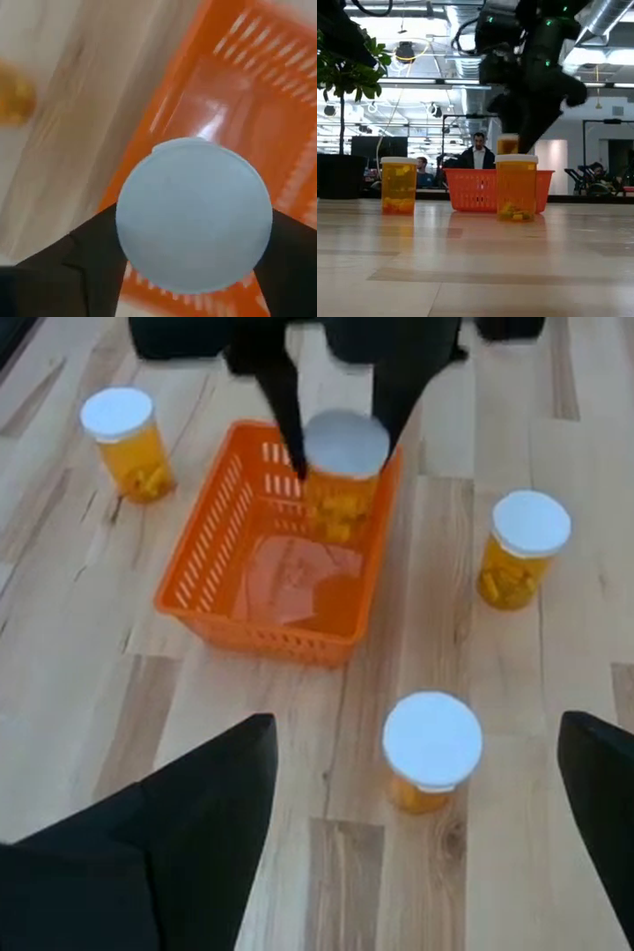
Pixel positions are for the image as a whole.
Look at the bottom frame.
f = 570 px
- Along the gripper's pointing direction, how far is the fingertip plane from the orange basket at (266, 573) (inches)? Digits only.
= 10.9
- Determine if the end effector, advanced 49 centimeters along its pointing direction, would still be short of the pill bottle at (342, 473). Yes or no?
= No
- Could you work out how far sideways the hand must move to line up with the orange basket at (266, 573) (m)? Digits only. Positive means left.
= +0.082
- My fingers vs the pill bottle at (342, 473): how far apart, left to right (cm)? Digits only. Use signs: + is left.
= +2.6
